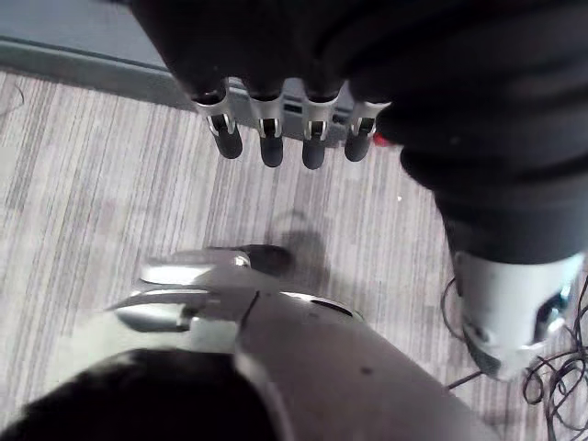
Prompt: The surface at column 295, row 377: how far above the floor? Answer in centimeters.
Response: Its height is 47.7 centimeters.

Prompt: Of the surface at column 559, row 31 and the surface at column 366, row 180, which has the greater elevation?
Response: It's the surface at column 559, row 31.

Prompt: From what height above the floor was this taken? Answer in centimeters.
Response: The camera is at 61.2 centimeters.

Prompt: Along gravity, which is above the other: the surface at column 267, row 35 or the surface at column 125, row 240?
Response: The surface at column 267, row 35 is higher.

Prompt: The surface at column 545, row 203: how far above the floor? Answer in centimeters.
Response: It's 55.7 centimeters up.

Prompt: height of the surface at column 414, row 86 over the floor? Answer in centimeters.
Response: Its height is 55.9 centimeters.

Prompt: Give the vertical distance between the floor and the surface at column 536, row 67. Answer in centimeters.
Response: Its height is 57.3 centimeters.

